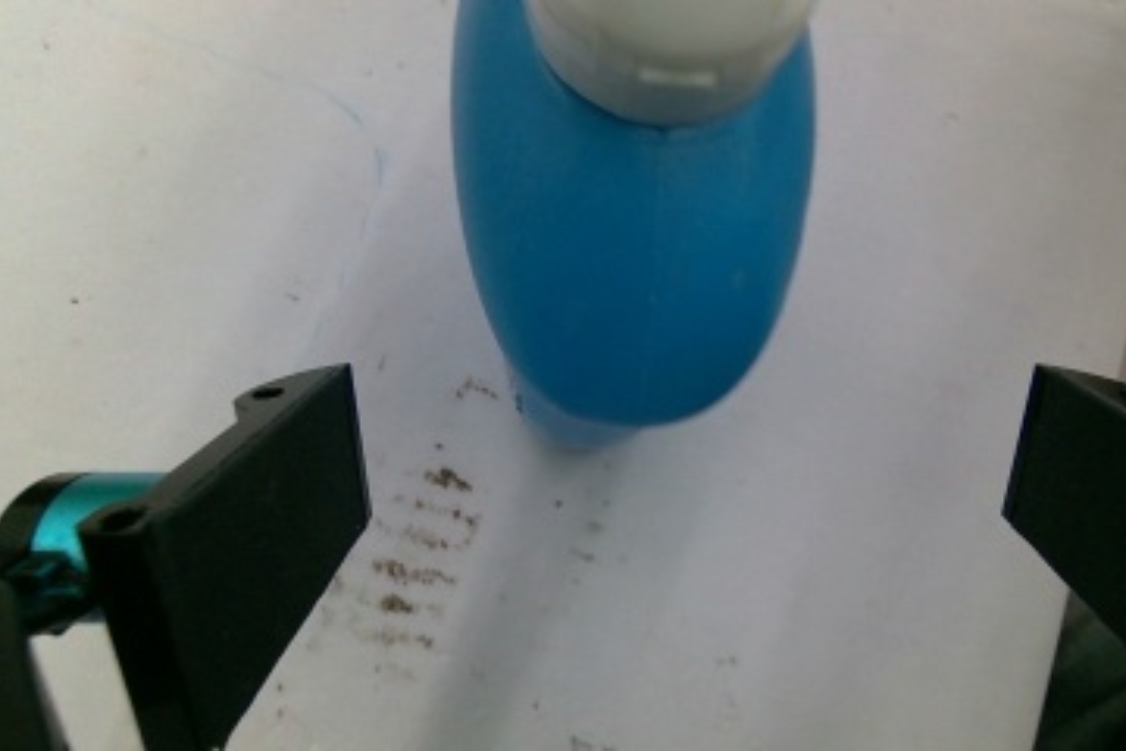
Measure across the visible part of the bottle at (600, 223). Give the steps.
Actual size ≈ 4.7 cm
Edges: (464, 223), (802, 223)
Size in the image = 802 - 464 = 338 px
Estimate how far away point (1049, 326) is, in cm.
27.5
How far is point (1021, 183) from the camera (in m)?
0.282
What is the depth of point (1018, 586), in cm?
25.9
